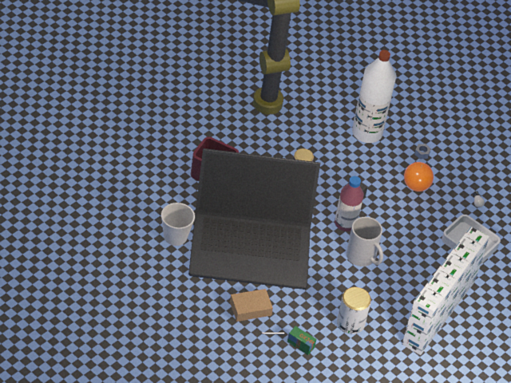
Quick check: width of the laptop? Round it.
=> Roughly 1 foot.
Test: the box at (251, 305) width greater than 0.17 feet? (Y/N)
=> Y
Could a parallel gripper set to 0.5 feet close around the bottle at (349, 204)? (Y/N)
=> Y
